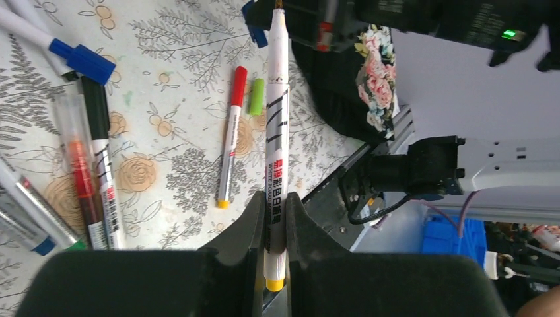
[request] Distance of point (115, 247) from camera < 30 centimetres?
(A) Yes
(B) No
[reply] A
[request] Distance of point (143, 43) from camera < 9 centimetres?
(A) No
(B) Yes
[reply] A
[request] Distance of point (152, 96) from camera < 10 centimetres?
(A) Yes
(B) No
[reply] B
